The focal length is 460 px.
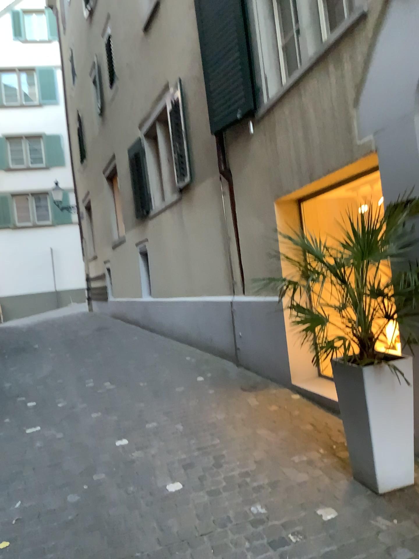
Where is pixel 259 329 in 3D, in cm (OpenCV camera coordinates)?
(53, 59, 484)

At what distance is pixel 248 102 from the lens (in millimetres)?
4559

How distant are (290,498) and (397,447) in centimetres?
64

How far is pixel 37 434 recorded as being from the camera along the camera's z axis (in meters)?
3.94

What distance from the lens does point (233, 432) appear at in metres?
3.51

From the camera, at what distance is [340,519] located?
7.51ft

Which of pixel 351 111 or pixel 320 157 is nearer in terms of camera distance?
pixel 351 111

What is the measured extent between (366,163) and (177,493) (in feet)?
7.70

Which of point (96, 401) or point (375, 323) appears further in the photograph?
point (96, 401)

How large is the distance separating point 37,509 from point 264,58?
4197 mm

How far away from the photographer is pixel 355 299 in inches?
92.9

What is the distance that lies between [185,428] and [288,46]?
3.52 meters

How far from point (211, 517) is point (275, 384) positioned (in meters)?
2.35

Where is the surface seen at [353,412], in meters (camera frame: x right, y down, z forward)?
(0.81, 0.78, 2.60)

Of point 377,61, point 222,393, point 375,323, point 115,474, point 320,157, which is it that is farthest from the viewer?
point 222,393

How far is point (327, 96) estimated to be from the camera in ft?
11.1

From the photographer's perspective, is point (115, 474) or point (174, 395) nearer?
point (115, 474)

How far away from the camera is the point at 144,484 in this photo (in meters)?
2.85

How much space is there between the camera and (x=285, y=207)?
441 centimetres

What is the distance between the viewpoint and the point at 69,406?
4.60 meters

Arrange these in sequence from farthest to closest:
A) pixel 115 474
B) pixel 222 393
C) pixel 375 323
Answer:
pixel 222 393 → pixel 115 474 → pixel 375 323

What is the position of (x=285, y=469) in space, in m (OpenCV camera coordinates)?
(0.47, 1.20, 2.85)

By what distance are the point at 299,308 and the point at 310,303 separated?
82mm
